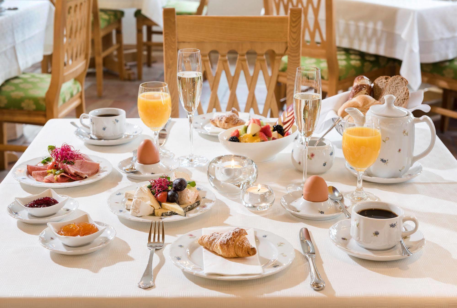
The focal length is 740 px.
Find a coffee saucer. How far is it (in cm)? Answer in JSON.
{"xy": [374, 255], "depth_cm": 110.2}
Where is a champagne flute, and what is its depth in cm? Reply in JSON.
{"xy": [306, 111], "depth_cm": 130.0}
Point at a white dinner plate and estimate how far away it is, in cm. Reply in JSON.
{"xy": [263, 243], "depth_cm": 114.6}
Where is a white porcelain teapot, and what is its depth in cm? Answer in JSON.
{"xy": [395, 138], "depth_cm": 134.9}
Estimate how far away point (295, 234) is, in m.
1.195
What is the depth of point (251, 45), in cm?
192.7
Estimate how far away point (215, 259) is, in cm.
109.9
